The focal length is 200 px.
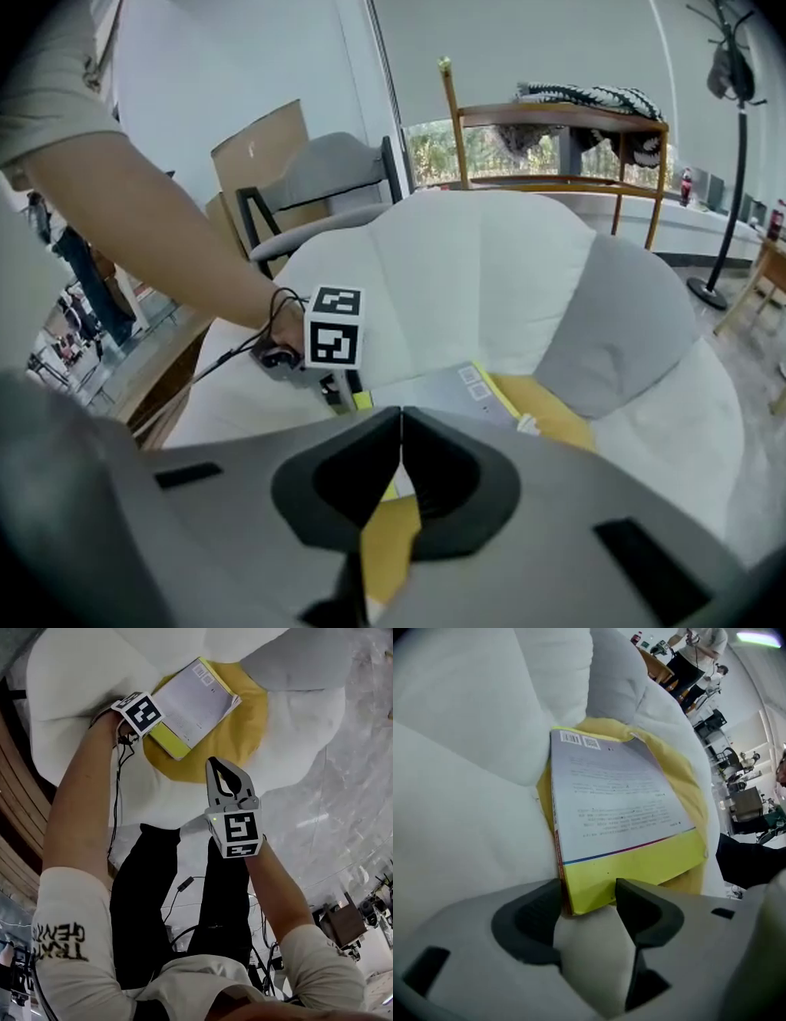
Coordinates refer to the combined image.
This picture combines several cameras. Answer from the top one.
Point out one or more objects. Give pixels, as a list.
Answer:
- grey cushion (624, 327)

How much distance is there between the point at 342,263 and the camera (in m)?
0.39

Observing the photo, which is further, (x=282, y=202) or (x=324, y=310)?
(x=282, y=202)

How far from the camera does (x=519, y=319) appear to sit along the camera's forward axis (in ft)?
1.07

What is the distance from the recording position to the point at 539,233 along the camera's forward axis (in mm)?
309

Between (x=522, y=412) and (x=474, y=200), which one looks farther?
(x=474, y=200)

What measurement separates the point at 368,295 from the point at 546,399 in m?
0.36

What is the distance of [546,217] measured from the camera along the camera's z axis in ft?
1.01

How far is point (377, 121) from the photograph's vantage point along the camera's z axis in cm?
61.1

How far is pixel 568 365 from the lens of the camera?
10.38 inches

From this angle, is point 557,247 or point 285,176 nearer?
point 557,247

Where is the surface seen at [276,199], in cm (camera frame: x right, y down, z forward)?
(-42.6, -41.2, 62.0)

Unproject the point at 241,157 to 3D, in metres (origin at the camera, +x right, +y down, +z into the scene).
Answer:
(-0.752, -0.759, 0.710)

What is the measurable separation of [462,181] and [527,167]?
74.1 centimetres

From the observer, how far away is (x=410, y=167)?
2.953 ft

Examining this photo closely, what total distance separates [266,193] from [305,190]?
0.514 ft

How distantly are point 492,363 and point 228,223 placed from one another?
142.1 cm

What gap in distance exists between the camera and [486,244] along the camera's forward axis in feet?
1.14
